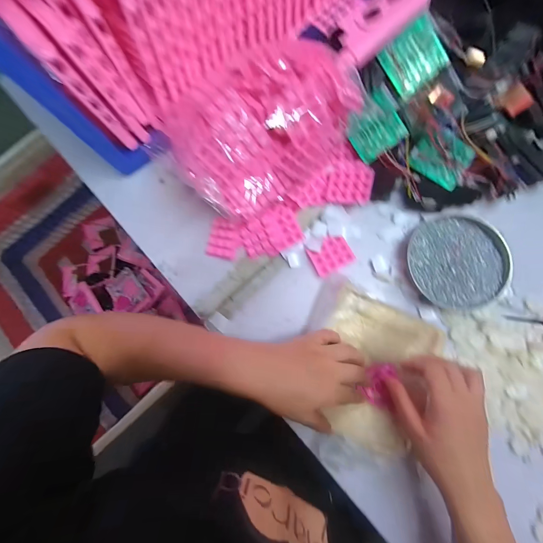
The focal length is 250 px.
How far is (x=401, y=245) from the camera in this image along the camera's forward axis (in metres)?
0.376

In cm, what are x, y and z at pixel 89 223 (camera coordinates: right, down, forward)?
(-78.3, -20.8, 107.6)

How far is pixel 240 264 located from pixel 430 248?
0.927 feet

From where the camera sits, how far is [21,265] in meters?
0.959

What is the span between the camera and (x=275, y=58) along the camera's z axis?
0.299 meters

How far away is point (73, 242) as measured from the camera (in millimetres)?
1080

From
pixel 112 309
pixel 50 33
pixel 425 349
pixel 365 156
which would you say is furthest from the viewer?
pixel 112 309

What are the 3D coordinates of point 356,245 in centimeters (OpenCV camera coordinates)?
(12.8, -3.9, 37.9)

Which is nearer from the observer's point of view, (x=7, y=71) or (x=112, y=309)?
(x=7, y=71)

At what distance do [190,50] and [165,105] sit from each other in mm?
77

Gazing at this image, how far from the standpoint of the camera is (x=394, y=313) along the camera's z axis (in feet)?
1.112

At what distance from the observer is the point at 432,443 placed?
0.848ft

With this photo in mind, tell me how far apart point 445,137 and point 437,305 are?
0.234 m

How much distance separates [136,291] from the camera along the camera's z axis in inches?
37.22

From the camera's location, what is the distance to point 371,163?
0.372 meters

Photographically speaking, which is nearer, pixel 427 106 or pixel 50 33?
pixel 50 33

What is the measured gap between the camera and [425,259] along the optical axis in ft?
1.210

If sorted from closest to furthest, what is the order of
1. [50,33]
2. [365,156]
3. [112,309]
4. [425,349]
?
1. [50,33]
2. [425,349]
3. [365,156]
4. [112,309]

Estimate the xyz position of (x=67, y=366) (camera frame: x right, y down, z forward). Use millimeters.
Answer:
(-201, 93, 247)

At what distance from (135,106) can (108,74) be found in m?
0.048

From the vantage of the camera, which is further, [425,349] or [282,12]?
[282,12]

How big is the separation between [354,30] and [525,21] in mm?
249

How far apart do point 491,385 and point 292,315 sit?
0.926 ft
